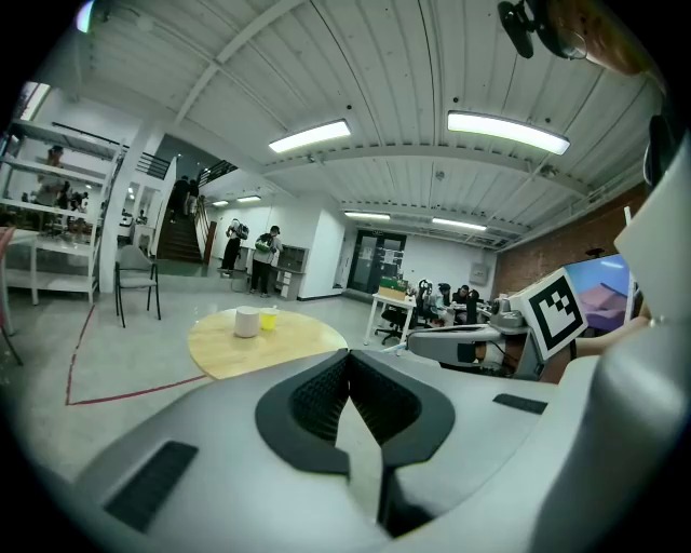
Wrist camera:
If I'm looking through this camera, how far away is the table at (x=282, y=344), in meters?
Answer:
0.562 meters
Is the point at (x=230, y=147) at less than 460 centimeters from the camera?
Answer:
Yes
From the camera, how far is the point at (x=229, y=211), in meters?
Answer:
5.683 meters
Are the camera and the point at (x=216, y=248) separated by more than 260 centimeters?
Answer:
Yes
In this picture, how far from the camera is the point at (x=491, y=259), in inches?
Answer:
178.9 inches
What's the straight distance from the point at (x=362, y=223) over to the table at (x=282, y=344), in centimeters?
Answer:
555.7 centimeters
